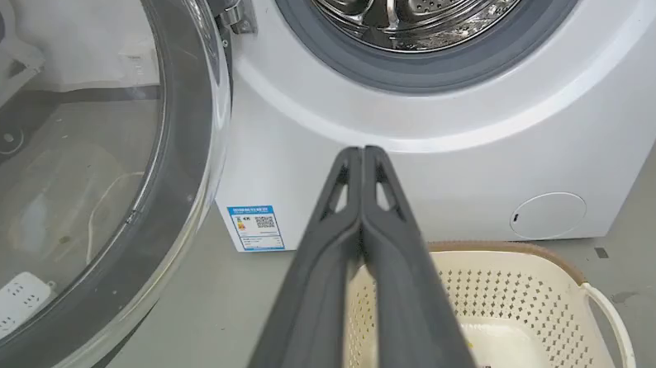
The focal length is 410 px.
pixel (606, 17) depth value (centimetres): 38.4
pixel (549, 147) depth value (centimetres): 49.2
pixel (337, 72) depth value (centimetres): 46.7
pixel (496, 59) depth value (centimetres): 43.4
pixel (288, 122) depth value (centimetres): 49.8
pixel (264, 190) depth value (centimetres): 58.7
